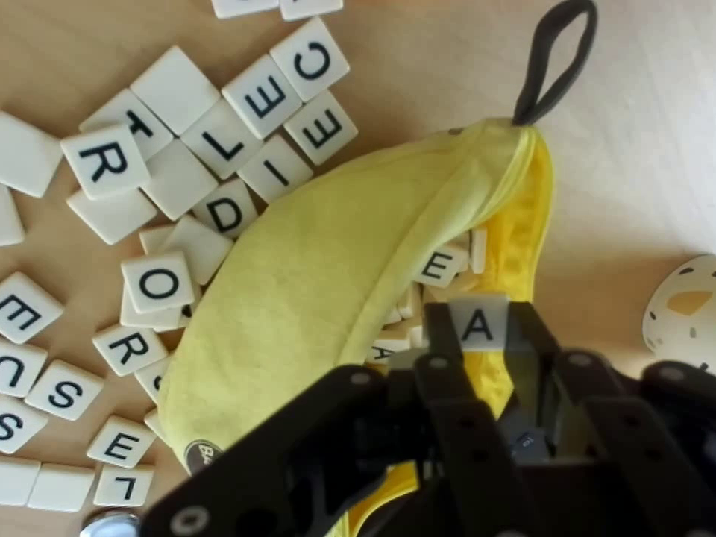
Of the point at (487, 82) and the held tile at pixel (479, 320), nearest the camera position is the held tile at pixel (479, 320).
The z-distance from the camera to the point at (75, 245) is 17.5 centimeters.
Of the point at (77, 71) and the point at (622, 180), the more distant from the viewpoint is the point at (622, 180).
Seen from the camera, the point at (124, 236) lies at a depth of 17.7 centimeters.
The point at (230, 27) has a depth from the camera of 16.2 centimeters.
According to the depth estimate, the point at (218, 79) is 16.7 centimeters from the camera.
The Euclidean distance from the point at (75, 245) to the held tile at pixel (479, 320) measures 12.8 centimeters.
